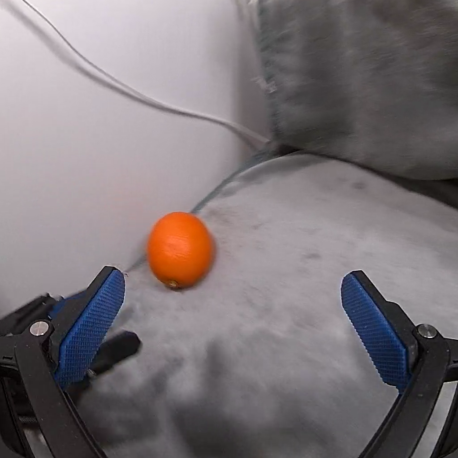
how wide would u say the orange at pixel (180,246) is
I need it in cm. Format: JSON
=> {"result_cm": 6.3}
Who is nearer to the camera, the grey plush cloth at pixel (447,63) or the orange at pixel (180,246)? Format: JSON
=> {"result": "grey plush cloth"}
